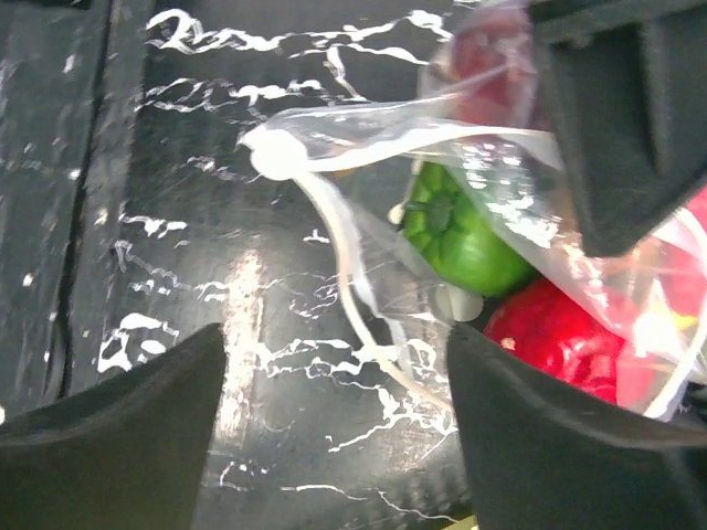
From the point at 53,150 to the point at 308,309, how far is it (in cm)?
20.5

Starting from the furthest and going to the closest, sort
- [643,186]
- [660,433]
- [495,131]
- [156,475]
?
[495,131] → [643,186] → [156,475] → [660,433]

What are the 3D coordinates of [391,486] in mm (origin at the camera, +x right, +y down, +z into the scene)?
(24, 139, 298)

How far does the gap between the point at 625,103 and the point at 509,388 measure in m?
0.084

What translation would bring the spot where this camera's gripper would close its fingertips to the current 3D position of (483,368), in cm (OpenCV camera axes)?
(4.1, 0.5, -3.8)

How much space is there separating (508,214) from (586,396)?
96mm

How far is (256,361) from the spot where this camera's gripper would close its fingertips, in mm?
169

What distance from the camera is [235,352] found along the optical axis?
1.001ft

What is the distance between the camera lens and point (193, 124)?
0.315 metres

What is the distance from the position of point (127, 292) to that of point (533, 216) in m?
0.255

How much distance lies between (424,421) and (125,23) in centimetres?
33.2

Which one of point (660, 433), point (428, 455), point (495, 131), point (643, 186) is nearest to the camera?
point (660, 433)

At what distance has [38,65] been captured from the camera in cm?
32.0

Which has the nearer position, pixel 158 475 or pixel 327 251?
pixel 158 475

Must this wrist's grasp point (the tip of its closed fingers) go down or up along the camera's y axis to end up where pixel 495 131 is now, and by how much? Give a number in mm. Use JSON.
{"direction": "up", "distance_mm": 63}

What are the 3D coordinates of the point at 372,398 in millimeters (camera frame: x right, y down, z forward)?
(12, 84, 301)

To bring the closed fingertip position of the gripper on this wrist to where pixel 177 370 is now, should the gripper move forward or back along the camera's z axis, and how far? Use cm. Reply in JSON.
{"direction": "back", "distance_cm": 4.6}

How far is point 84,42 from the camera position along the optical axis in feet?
1.057

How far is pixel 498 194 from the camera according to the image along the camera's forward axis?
17.3 centimetres

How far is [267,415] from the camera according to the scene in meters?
0.302

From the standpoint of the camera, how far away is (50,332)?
31.2 centimetres

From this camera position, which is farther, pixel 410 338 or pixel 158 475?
pixel 410 338

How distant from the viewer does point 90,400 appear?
8.5 cm

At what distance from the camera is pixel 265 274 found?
12.11 inches

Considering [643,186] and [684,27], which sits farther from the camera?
[643,186]

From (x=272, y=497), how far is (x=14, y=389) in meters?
0.185

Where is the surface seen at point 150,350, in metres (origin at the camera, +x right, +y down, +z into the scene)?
(-0.132, 0.056, 0.306)
